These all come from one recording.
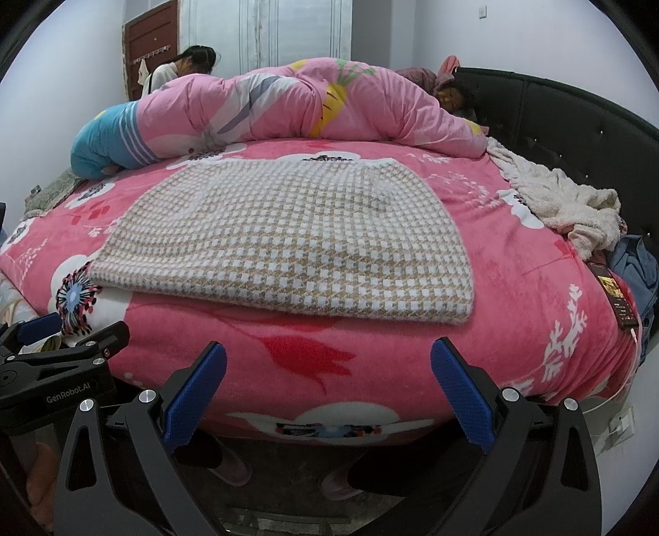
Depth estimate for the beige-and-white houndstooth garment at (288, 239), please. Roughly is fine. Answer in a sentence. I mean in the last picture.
The beige-and-white houndstooth garment at (288, 239) has a depth from the camera of 0.23 m.
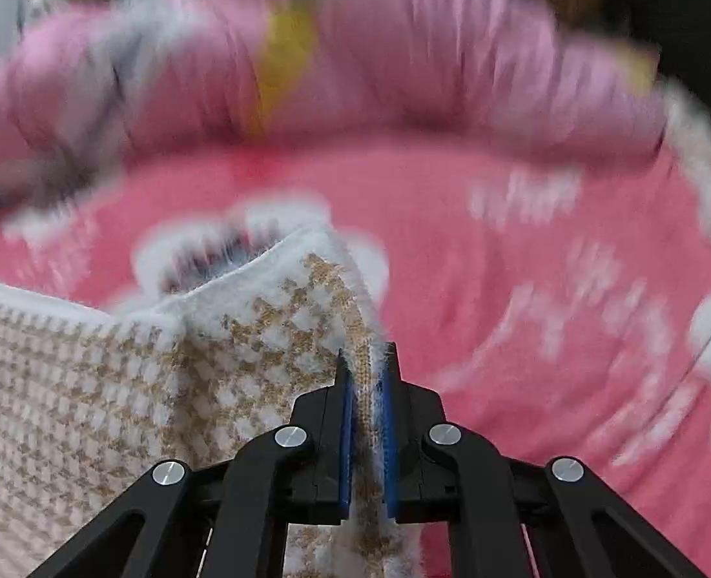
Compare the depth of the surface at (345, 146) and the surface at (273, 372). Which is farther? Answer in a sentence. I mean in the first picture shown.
Measured from the camera, the farther of the surface at (345, 146) and the surface at (273, 372) is the surface at (345, 146).
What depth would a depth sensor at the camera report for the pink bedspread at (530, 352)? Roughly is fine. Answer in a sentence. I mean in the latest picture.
The z-distance from the camera to the pink bedspread at (530, 352) is 0.22 m.
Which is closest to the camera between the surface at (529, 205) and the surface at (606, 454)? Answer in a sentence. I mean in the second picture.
Between the surface at (529, 205) and the surface at (606, 454), the one closer to the camera is the surface at (606, 454).
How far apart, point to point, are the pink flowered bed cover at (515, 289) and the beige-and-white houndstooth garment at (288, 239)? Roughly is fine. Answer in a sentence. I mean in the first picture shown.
The distance from the pink flowered bed cover at (515, 289) to the beige-and-white houndstooth garment at (288, 239) is 0.26 m.
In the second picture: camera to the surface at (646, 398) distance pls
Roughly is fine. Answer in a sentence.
The distance between the lens and the surface at (646, 398) is 0.19 m.
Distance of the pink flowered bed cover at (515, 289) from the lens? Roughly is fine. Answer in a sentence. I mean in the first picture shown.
The estimated depth of the pink flowered bed cover at (515, 289) from the camera is 0.24 m.
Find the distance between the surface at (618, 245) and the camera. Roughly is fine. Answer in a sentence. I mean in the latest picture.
From the lens, the surface at (618, 245) is about 0.29 m away.
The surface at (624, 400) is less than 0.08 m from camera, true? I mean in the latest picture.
No
